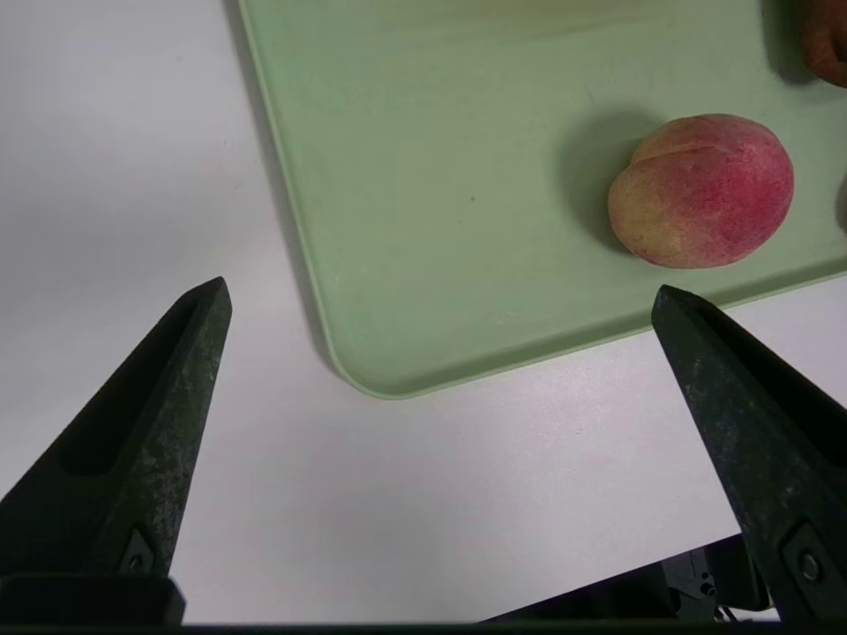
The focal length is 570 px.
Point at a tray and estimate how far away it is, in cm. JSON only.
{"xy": [465, 111], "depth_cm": 28.1}
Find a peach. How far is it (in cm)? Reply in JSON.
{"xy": [700, 195], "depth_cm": 23.4}
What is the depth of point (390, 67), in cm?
27.3
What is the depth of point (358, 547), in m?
0.301
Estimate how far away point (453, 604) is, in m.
0.314
